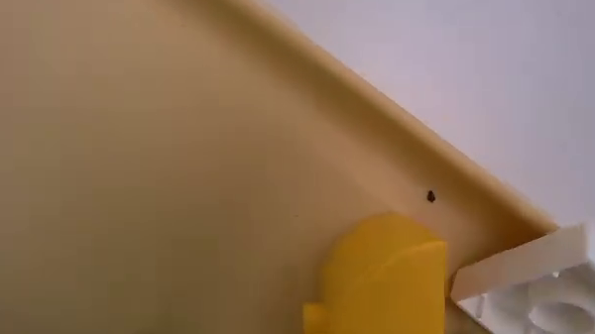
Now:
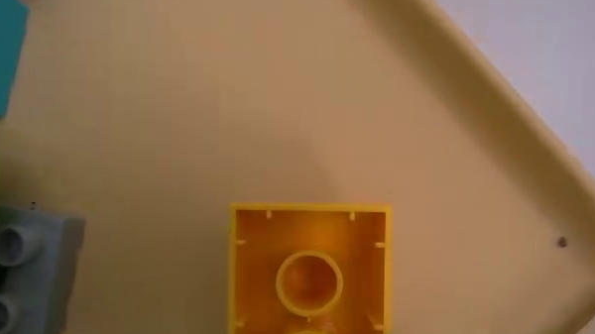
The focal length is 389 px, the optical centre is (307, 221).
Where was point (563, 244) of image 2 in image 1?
[432, 198]
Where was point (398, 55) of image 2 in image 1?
[210, 35]
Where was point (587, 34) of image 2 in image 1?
out of view
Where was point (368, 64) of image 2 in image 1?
[180, 53]
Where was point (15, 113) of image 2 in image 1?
out of view
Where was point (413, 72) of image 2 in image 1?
[231, 50]
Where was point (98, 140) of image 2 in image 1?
out of view
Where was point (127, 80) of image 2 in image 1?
out of view
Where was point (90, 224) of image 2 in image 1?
out of view
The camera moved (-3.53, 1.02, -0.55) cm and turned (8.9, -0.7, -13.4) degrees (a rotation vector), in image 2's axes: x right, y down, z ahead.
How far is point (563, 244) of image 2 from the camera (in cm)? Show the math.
In image 1: (432, 198)
Lens distortion: small
Corrected for the turn = (432, 198) rotated by (-8.9, 0.7, 13.4) degrees = (433, 289)
Disparity in x = 433 - 563 = -130 px
Pixels from centre = 433 - 307 = 126 px
Depth = (focal length * move right - pixels from centre * move ahead) / disparity = (389 * (-3.53) - 126 * (-0.55)) / (-130) = (-1373.17 - (-69.3)) / (-130) = -1303.87 / (-130) = 10.0 cm
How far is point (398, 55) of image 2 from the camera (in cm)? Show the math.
In image 1: (210, 35)
Lens distortion: small
Corrected for the turn = (210, 35) rotated by (-8.9, 0.7, 13.4) degrees = (257, 89)
Disparity in x = 257 - 398 = -141 px
Pixels from centre = 257 - 307 = -50 px
Depth = (focal length * move right - pixels from centre * move ahead) / disparity = (389 * (-3.53) - (-50) * (-0.55)) / (-141) = (-1373.17 - 27.5) / (-141) = -1400.67 / (-141) = 9.9 cm
